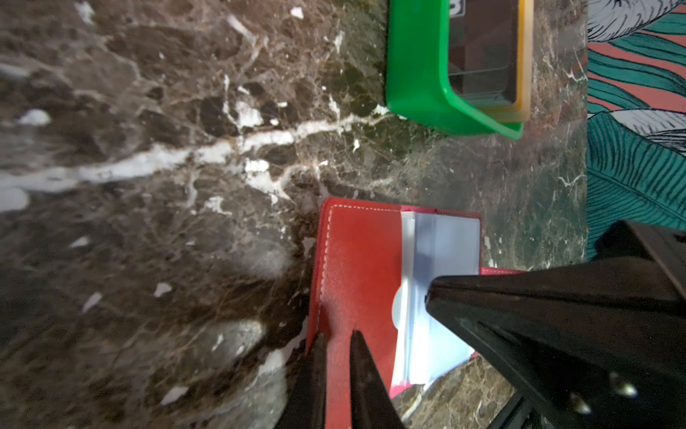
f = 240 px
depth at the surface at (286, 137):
10.3 cm
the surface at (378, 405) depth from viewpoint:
6.0 cm
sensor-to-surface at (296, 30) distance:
10.5 cm
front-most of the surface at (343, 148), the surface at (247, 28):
the surface at (247, 28)
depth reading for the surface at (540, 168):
30.4 cm
